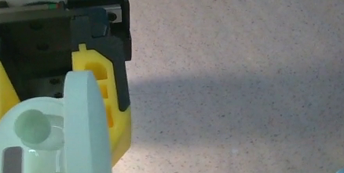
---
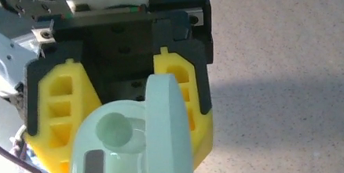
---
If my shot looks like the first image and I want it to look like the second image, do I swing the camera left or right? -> left
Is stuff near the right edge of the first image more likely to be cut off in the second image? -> yes
